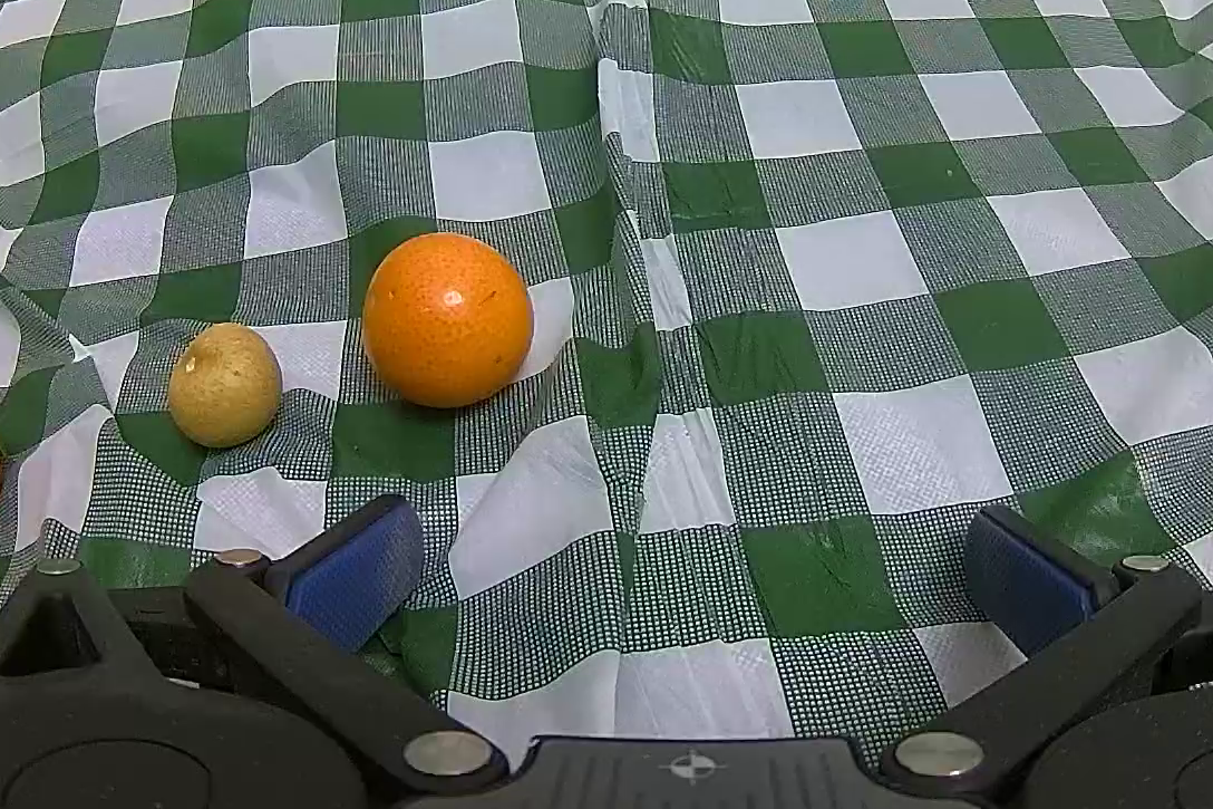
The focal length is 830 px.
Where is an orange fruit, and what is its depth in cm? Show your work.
Position in the image: (447, 310)
Endpoints: (446, 232), (446, 407)
Size in the image = 407 - 232 = 175 px
Physical size ≈ 3.7 cm
Distance from the camera = focal length · physical size / size in the image = 830 · 3.7 / 175 = 17.5 cm
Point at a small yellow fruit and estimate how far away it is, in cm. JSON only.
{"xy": [224, 392], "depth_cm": 15.2}
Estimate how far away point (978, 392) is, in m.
0.17
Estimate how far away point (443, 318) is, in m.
0.16
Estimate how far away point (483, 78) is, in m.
0.25
